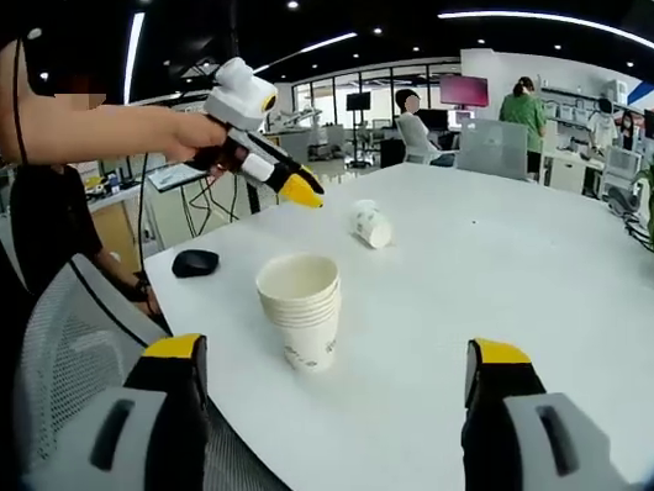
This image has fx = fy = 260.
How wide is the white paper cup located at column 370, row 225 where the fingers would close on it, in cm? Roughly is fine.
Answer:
6 centimetres
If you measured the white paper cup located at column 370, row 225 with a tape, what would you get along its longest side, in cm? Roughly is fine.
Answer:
10 centimetres
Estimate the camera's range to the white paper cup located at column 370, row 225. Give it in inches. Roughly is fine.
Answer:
18 inches
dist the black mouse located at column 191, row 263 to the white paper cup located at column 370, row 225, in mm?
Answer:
338 millimetres
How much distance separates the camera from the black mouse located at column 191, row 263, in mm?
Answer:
421 millimetres
